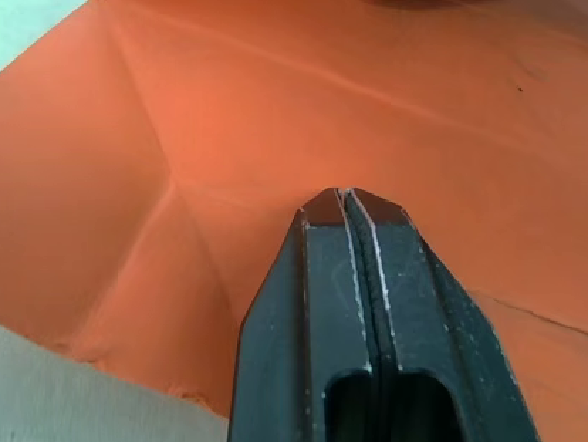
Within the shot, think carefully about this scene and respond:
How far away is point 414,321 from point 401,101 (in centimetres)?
6.9

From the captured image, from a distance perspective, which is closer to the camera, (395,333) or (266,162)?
(395,333)

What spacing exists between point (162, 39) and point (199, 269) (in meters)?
0.05

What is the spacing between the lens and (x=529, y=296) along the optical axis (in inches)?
4.02

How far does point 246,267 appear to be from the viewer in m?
0.09

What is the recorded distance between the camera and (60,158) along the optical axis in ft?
0.31

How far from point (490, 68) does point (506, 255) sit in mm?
49

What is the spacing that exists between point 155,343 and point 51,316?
1.6cm

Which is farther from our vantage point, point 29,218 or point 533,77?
point 533,77

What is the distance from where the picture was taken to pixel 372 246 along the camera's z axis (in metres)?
0.07

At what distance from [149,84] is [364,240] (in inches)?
2.26

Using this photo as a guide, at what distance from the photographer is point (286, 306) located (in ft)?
0.22

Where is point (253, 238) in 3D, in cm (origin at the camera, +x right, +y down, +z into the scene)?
(-0.7, 0.3, 9.6)

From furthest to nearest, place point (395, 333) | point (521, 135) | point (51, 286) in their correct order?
point (521, 135) → point (51, 286) → point (395, 333)

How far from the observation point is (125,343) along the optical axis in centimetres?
8.8

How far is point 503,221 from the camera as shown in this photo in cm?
11.1

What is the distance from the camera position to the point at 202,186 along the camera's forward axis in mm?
99

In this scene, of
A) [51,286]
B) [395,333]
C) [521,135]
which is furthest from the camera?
[521,135]

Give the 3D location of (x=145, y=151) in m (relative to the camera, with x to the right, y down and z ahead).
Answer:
(-0.026, -0.012, 0.099)

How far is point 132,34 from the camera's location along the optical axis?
11.1 centimetres

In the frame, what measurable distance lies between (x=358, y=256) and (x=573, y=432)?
0.05m

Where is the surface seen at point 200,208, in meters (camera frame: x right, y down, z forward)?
(-0.016, -0.002, 0.097)

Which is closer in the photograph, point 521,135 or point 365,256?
point 365,256
